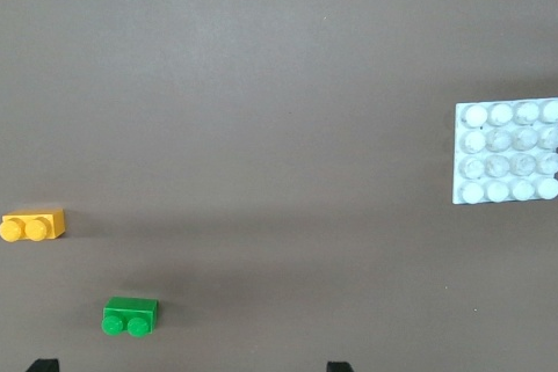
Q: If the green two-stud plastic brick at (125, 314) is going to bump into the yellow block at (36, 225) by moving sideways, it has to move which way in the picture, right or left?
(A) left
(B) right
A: (A) left
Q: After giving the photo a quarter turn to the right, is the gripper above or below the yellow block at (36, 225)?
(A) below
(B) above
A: (A) below
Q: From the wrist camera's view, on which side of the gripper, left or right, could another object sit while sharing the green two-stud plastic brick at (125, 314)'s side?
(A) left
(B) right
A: (A) left
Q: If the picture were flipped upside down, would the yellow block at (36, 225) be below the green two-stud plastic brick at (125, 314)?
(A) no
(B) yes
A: (B) yes
